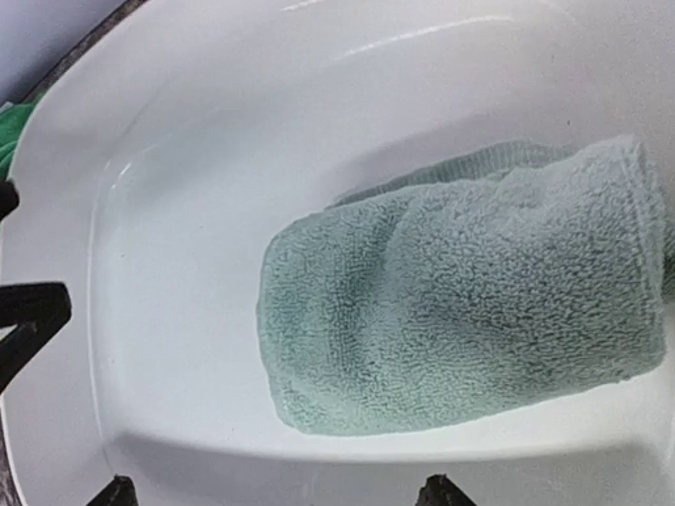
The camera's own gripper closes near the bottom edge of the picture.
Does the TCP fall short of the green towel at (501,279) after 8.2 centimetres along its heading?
Nope.
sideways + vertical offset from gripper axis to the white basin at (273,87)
Left by 0.1 inches, up by 3.1 inches.
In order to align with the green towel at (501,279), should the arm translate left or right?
Right.
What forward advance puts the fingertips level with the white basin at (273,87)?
7.7 inches.
